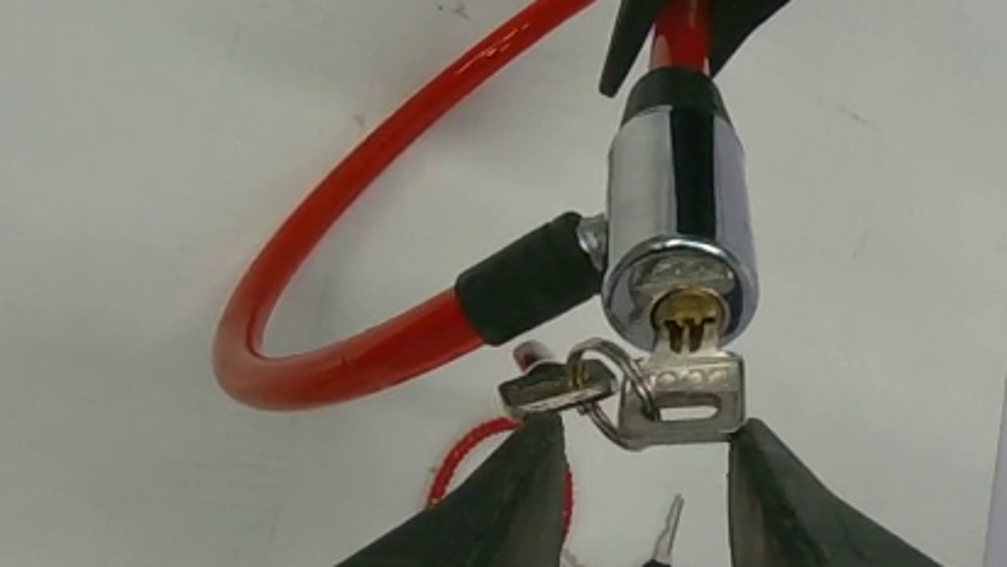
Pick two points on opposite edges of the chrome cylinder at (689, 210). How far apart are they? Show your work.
Physical span ≈ 2.4 cm
Endpoints: (607, 210), (749, 210)
Apparent span = 749 − 607 = 142 px
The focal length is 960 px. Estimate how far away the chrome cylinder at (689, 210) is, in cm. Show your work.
Depth = focal length × physical span / apparent span = 960 × 2.4 / 142 = 16.2 cm
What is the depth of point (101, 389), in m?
0.282
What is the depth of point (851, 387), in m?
0.519
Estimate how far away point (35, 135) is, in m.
0.270
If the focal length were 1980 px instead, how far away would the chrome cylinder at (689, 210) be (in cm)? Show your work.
Depth = focal length × physical span / apparent span = 1980 × 2.4 / 142 = 33.5 cm
